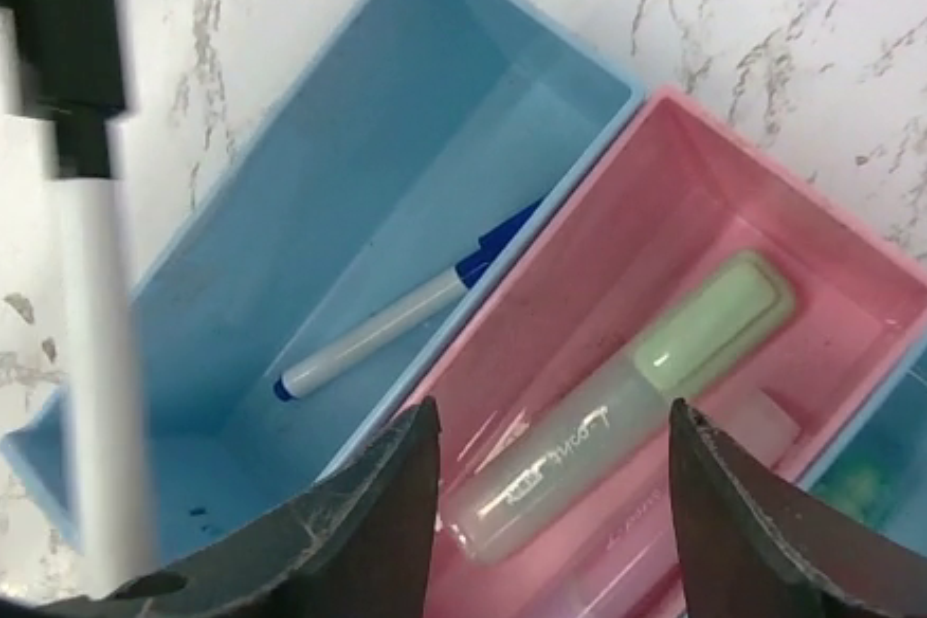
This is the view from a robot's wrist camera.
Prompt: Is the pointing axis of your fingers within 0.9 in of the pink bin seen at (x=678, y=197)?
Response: no

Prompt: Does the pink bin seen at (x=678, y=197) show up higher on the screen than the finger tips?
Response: yes

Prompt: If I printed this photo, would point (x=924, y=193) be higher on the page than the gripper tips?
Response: yes

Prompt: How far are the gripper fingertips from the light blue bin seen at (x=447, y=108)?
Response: 5.2 in

